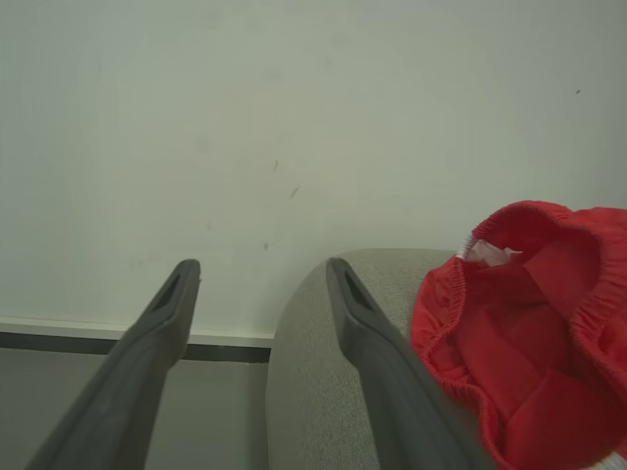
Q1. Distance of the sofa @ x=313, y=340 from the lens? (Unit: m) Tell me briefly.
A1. From the lens, the sofa @ x=313, y=340 is about 0.280 m away.

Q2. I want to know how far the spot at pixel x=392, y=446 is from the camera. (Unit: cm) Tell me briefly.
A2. Seen from the camera, the spot at pixel x=392, y=446 lies at a depth of 6.4 cm.

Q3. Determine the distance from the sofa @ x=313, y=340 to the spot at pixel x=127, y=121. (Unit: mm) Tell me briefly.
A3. The sofa @ x=313, y=340 and the spot at pixel x=127, y=121 are 353 mm apart.

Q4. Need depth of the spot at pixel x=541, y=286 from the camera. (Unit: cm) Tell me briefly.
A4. The estimated depth of the spot at pixel x=541, y=286 from the camera is 17.8 cm.

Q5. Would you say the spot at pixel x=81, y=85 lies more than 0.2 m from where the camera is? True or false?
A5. true

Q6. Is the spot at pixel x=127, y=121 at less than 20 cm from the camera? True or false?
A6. false

